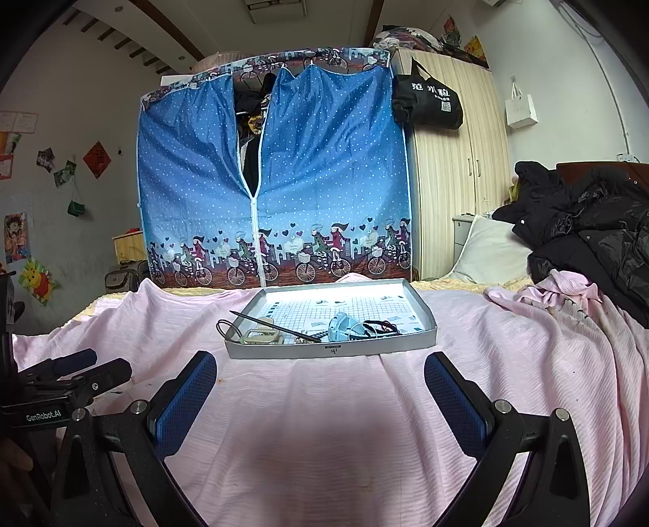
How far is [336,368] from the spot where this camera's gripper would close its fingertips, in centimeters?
23.3

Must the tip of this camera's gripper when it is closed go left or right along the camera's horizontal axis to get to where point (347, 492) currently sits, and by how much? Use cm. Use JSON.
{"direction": "right", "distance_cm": 2.1}

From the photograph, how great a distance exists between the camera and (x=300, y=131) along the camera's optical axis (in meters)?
1.070

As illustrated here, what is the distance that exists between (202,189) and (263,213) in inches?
14.54

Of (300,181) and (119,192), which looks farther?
(119,192)

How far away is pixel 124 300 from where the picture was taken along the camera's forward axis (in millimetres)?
535

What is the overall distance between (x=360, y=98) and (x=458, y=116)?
19.85 inches

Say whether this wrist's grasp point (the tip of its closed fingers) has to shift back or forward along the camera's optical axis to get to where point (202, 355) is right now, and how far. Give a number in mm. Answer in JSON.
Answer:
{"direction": "back", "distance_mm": 32}

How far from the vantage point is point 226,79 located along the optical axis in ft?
3.167

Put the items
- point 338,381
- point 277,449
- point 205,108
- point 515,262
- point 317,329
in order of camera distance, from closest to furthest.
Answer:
point 277,449
point 338,381
point 317,329
point 515,262
point 205,108

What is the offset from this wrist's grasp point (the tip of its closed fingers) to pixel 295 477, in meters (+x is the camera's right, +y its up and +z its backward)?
(-0.023, -0.136, -0.041)

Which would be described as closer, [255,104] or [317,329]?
[317,329]

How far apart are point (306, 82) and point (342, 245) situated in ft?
2.928

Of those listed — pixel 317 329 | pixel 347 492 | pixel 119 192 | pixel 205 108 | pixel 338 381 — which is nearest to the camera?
pixel 347 492

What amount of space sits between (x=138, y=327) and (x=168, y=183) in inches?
41.31

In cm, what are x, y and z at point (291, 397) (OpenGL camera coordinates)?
(-3.7, -14.5, -29.1)

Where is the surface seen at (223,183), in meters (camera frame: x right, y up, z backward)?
(-0.491, 0.505, -1.127)

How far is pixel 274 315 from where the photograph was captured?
0.523 m

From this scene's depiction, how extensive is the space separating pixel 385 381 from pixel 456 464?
0.159 m

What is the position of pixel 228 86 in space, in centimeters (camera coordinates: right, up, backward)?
(-50.1, 107.2, -98.3)

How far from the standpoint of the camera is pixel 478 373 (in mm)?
255

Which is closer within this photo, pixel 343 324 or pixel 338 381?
pixel 338 381

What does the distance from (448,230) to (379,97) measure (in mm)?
804

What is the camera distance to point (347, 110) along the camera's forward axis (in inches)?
39.99

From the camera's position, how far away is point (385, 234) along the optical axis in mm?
1186

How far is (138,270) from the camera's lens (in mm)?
1280

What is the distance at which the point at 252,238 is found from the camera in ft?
3.872
